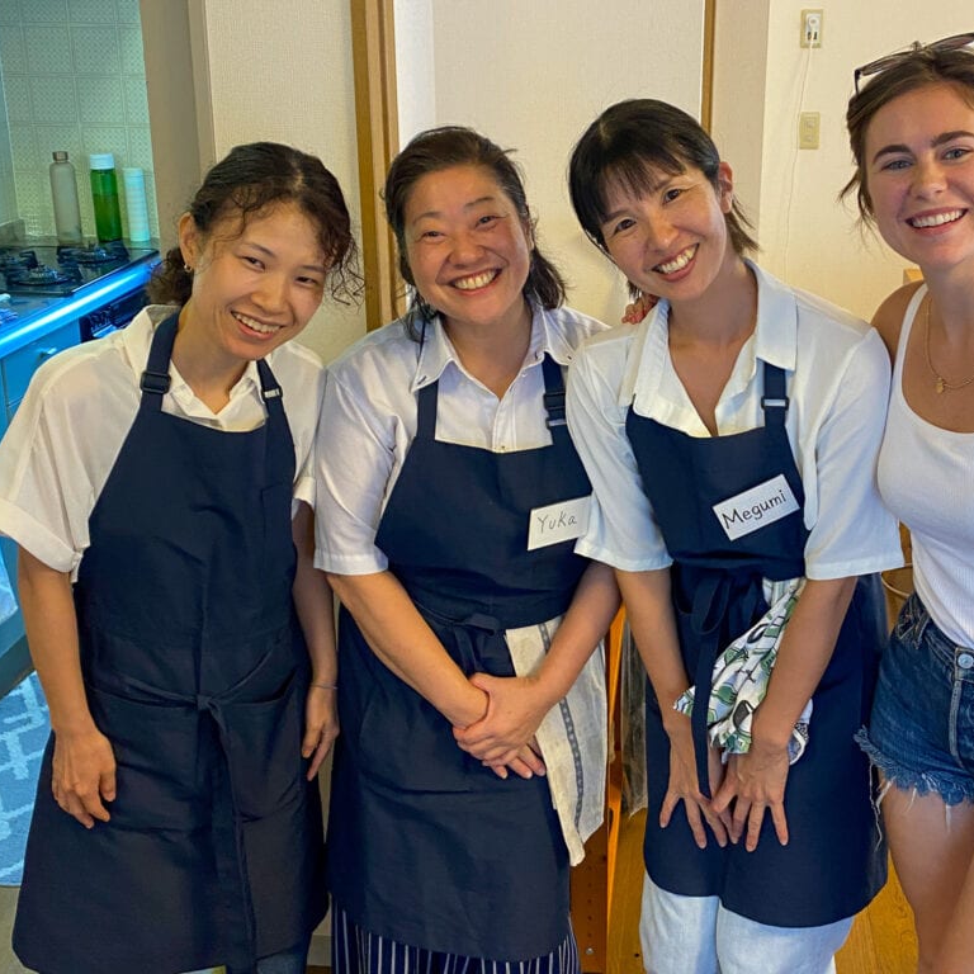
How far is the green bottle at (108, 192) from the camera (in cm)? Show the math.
Edge pixels: (100, 153), (111, 243)
Real span ≈ 28.2 cm
Apparent span = √((111 − 100)² + (243 − 153)²) = 91 px
Focal length ≈ 1240 px
Distance = focal length × real span / apparent span = 1240 × 28.2 / 91 = 384.3 cm
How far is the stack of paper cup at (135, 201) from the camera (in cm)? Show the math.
Edge pixels: (133, 167), (140, 246)
Real span ≈ 25.4 cm
Apparent span = √((140 − 133)² + (246 − 167)²) = 79 px
Distance = focal length × real span / apparent span = 1240 × 25.4 / 79 = 398.7 cm
